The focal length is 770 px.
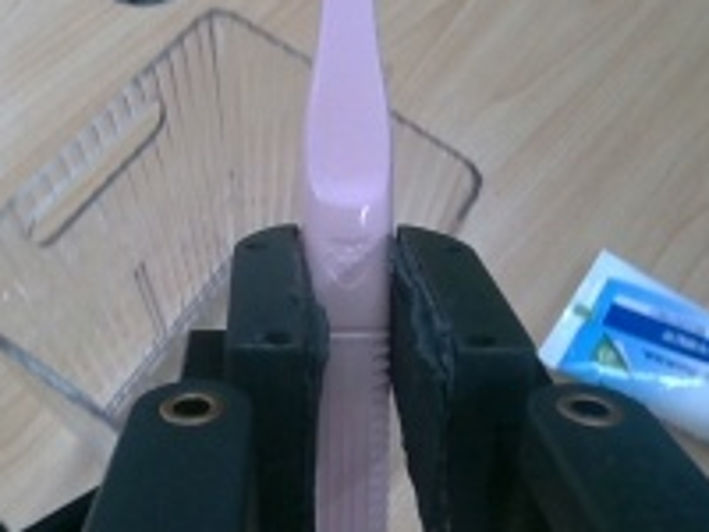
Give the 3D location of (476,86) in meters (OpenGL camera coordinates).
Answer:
(0.056, 0.083, -0.368)

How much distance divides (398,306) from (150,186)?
0.148 m

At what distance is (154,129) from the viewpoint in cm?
21.9

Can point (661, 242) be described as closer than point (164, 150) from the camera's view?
No

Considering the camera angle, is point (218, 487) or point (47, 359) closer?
point (218, 487)

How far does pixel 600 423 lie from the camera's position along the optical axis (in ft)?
0.250

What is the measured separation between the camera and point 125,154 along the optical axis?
213 mm

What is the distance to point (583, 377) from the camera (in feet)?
0.931

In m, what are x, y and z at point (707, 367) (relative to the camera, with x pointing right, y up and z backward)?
(0.124, -0.036, -0.279)

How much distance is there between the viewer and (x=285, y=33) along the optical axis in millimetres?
375

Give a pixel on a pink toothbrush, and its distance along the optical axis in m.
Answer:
(349,147), 0.104 m

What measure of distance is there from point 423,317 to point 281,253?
2.2 centimetres

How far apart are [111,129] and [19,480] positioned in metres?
0.133

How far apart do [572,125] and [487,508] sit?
301mm

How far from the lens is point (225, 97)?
0.239 m

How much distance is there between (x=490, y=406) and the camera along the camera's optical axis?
8.2 cm

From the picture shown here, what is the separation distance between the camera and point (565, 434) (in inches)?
2.91

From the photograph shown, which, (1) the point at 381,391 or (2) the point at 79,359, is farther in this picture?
(2) the point at 79,359
